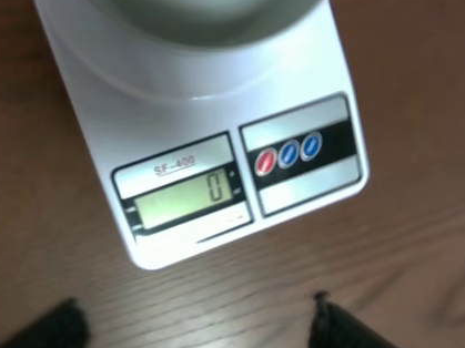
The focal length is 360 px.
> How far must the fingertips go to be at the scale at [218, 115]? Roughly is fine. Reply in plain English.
Straight-line range from the fingertips to the scale at [218, 115]: 13 centimetres.
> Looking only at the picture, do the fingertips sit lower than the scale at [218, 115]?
Yes.
